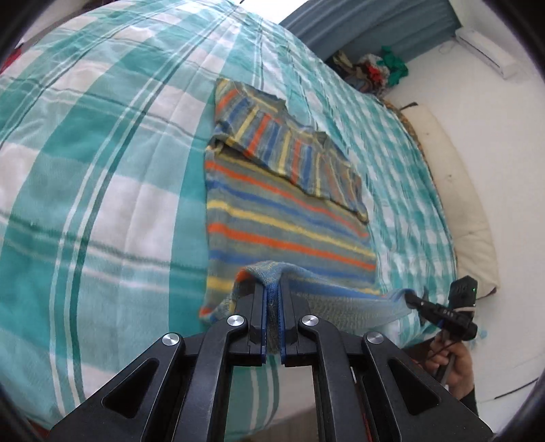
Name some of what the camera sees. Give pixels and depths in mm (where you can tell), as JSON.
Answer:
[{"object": "small striped sweater", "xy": [279, 218], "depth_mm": 270}, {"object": "cream cushion", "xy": [467, 218]}]

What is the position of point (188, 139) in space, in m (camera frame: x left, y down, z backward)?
(0.102, -0.107, -0.234)

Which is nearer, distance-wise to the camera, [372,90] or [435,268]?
[435,268]

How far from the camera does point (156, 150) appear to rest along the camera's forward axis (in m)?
0.199

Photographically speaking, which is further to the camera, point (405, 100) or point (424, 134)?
point (405, 100)

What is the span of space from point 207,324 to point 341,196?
357 millimetres

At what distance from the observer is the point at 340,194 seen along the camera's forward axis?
1.373ft

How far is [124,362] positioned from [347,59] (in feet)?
8.781

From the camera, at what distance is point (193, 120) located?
24.9 centimetres

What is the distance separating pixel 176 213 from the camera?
0.189 metres

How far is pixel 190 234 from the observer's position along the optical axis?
7.48 inches

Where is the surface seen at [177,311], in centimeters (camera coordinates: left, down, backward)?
(7.4, 7.0, -14.7)

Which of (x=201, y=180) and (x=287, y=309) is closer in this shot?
(x=287, y=309)

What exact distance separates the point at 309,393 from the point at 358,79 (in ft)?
8.663

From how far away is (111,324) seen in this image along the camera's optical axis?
108 mm

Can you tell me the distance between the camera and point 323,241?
313 millimetres

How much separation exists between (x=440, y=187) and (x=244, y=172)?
1446mm

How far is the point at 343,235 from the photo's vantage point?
1.191ft
